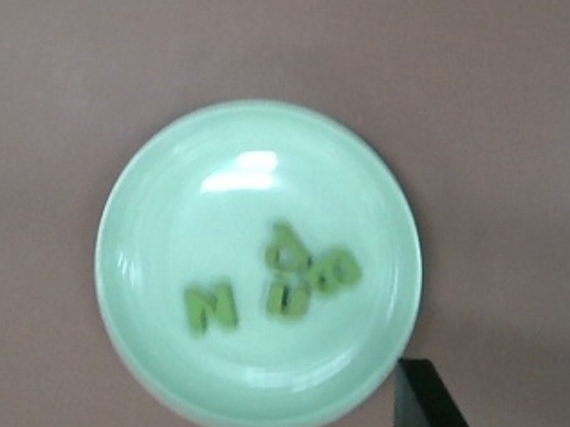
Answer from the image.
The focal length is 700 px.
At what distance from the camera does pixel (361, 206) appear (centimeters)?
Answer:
about 44.1 cm
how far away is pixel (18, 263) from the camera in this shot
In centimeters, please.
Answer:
about 46.7 cm
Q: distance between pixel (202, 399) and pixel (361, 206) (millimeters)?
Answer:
about 155 mm
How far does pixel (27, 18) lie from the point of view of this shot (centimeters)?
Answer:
about 45.2 cm
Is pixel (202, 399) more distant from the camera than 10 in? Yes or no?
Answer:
yes
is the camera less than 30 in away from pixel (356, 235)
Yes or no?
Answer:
yes
